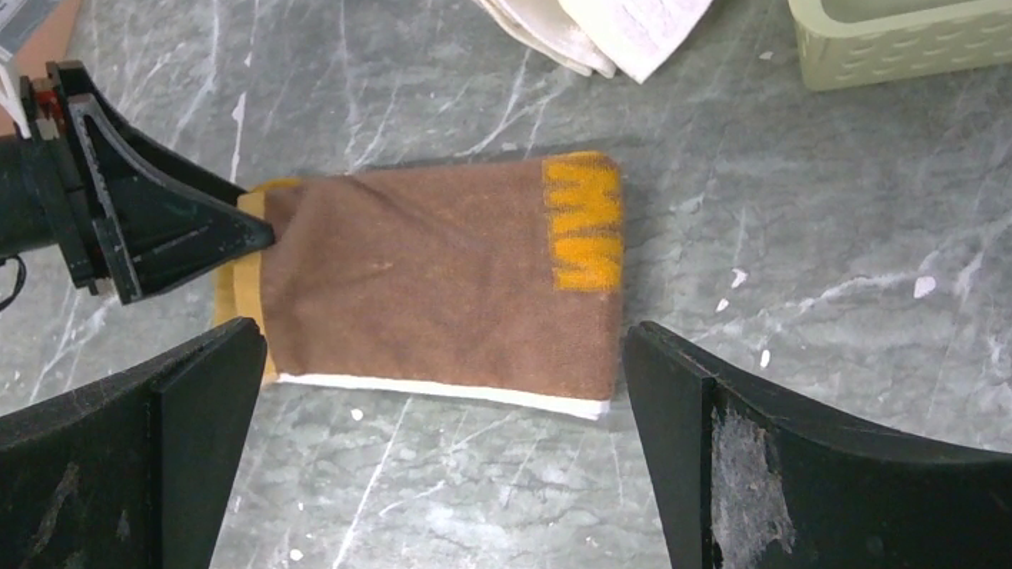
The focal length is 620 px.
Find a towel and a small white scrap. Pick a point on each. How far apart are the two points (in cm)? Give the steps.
Towel: at (430, 286), depth ≈ 34.3 cm
Small white scrap: at (924, 286), depth ≈ 28.0 cm
Offset in the image plane ≈ 22.8 cm
Depth offset = 34.3 − 28.0 = 6.3 cm
Total distance = √(offset in the image plane² + depth offset²) = √(22.8² + 6.3²) = 23.7 cm
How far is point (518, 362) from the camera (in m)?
0.314
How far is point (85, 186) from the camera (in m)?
0.284
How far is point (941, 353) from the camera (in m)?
0.274
